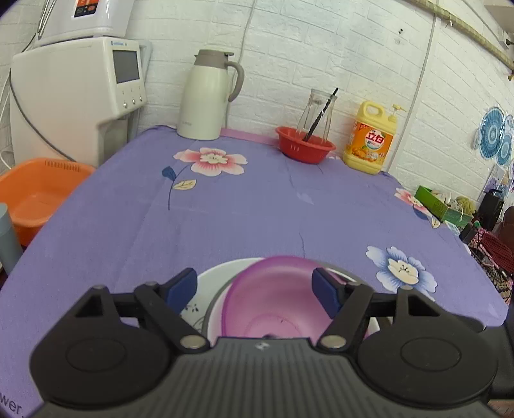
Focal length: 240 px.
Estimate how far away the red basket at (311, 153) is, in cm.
67.2
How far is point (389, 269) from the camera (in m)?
0.329
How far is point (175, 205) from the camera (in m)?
0.335
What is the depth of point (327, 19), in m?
0.565
